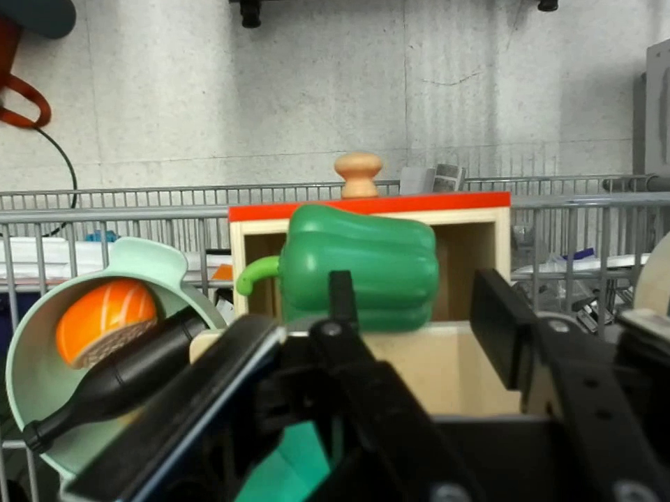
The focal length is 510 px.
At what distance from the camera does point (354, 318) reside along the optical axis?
0.134m

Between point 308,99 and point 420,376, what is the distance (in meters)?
0.847

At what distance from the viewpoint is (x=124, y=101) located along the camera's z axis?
3.191 ft

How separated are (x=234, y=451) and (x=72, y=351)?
20.5 cm

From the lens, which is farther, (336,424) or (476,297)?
(476,297)

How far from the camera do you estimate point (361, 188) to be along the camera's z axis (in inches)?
9.29

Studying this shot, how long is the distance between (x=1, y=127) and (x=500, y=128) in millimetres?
957

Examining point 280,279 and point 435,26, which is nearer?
point 280,279

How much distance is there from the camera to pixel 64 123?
97.8 cm

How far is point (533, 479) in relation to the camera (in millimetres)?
82

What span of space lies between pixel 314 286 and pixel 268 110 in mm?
857

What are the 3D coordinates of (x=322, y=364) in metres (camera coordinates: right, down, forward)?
(-0.003, 0.025, 0.111)

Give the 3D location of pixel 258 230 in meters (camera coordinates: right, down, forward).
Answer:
(-0.031, -0.008, 0.204)

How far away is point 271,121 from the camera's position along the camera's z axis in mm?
978

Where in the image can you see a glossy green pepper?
[374, 247]

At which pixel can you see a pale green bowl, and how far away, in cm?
(32,362), 27.5 cm

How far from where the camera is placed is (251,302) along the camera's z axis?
0.688 feet

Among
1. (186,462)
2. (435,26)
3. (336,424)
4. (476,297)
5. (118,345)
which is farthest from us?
(435,26)

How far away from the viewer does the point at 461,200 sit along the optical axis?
0.206 meters
